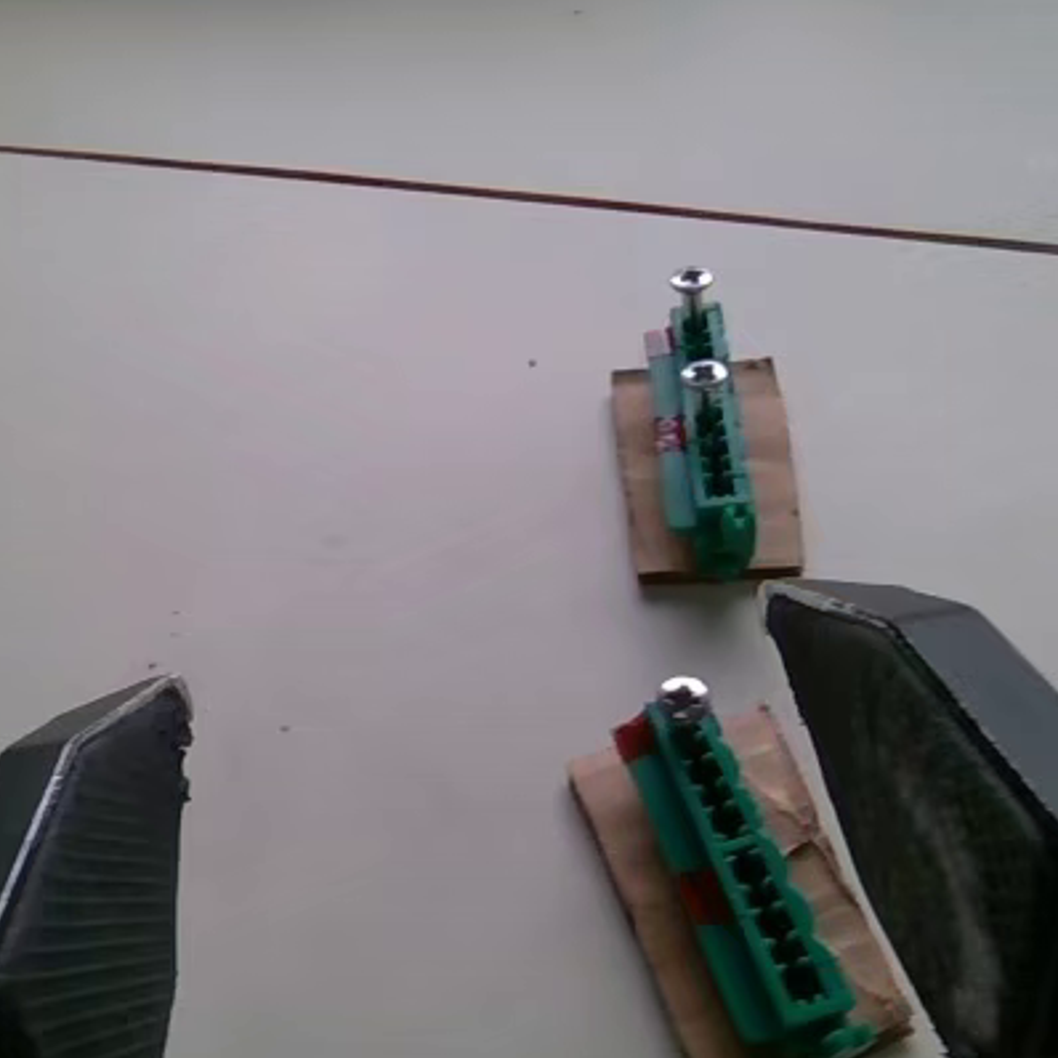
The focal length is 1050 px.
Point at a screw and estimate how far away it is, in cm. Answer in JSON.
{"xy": [687, 695], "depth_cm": 13.8}
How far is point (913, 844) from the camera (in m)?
0.075
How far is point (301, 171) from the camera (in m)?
0.230
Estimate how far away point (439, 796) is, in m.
0.155
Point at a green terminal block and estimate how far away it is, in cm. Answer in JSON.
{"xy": [782, 984], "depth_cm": 12.0}
